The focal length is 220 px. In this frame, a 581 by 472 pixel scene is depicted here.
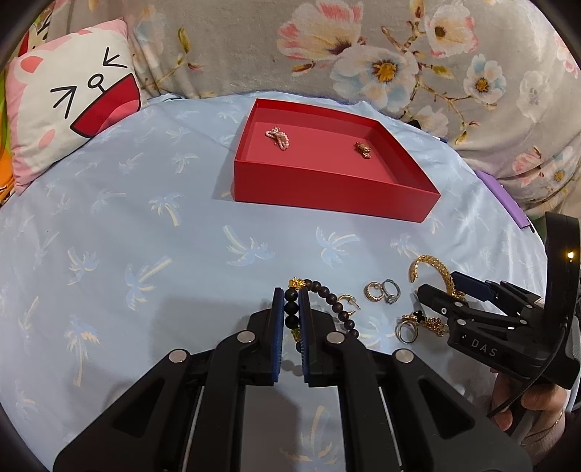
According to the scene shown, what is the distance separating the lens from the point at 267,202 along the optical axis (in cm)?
22.8

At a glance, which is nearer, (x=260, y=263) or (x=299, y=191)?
(x=260, y=263)

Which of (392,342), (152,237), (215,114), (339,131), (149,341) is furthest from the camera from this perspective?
(339,131)

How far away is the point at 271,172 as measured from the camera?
20.0cm

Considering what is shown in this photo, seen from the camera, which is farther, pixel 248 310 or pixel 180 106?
pixel 180 106

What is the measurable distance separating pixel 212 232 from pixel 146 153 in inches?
7.99

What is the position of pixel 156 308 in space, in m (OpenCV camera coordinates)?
(-0.097, 0.053, 0.135)

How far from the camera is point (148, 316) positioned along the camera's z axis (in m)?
0.129

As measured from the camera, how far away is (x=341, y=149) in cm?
35.5

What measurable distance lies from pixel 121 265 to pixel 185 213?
8.2 cm

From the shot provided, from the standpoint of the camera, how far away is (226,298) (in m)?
0.154

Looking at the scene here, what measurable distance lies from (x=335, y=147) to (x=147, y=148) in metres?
0.308

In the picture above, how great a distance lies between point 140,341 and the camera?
0.115 metres

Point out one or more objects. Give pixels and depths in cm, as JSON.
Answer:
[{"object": "blue cloth", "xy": [144, 236], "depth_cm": 17.3}]

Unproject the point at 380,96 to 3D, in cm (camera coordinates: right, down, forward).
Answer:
(22.9, -35.9, 46.0)

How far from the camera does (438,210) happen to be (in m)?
0.297

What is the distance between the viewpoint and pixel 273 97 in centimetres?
45.3

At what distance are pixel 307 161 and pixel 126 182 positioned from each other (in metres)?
0.247
